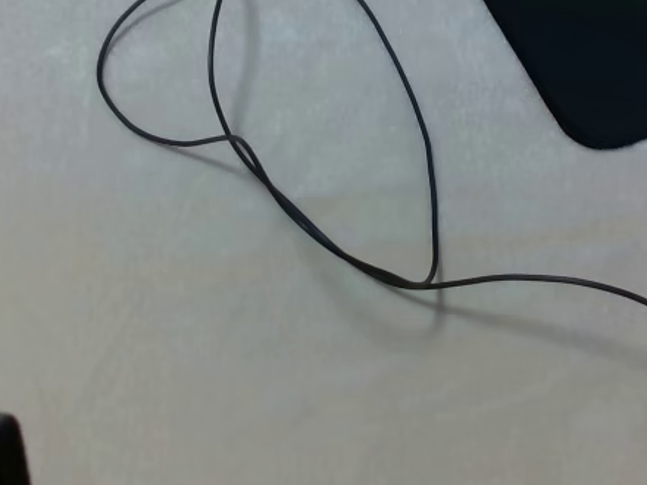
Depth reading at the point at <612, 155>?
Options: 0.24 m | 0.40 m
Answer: 0.40 m
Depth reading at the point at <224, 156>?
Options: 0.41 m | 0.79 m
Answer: 0.41 m
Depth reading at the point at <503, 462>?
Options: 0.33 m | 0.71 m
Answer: 0.33 m
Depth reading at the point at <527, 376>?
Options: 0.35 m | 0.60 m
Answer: 0.35 m
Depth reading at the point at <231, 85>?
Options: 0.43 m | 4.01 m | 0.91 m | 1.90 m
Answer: 0.43 m
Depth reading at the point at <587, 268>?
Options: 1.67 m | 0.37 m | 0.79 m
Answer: 0.37 m
